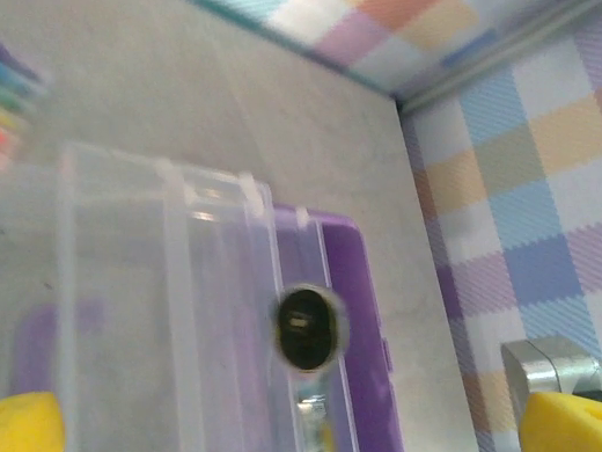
Not the pixel distance, the real one: how far is point (600, 96) from point (56, 241)? (in cm) Answer in JSON.
Answer:
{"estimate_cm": 69.0}
Out of point (380, 124) and point (439, 432), which one is the farther away? Answer in JSON.
Answer:
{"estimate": "point (380, 124)"}
How far into the scene is point (56, 241), counting from the camera? (in cm) Answer in JSON.
Answer:
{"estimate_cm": 31.2}
In this image, which is closer: point (421, 19) or point (419, 188)? Answer in JSON.
Answer:
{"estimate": "point (421, 19)"}
So how far away from us is point (600, 96) in this picture? (in cm) Answer in JSON.
Answer:
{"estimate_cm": 63.6}
Estimate the camera's range to point (144, 224). (in cm) Answer in JSON.
Answer:
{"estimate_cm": 36.5}
